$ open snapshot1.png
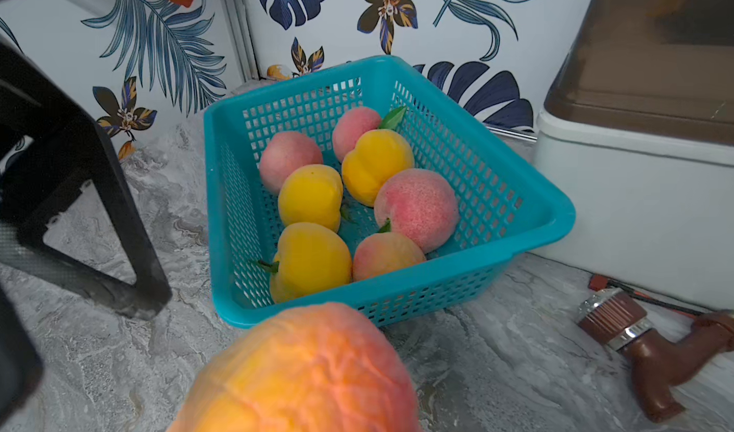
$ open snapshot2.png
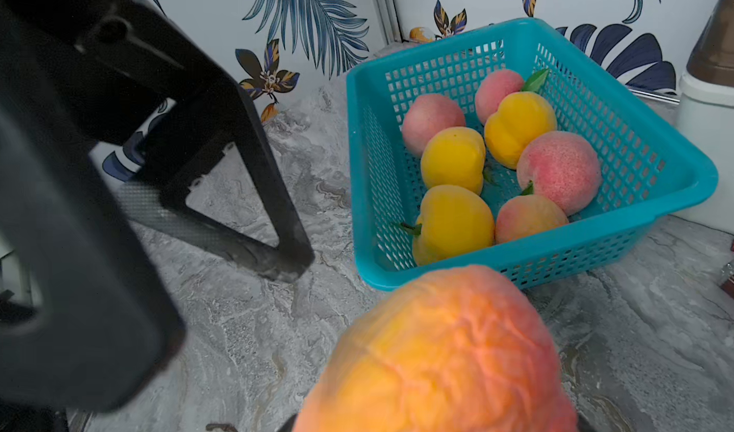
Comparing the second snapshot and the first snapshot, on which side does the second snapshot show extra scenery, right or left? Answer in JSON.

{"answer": "left"}

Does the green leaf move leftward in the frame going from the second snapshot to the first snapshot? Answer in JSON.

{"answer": "yes"}

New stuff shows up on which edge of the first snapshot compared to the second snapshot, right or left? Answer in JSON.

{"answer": "right"}

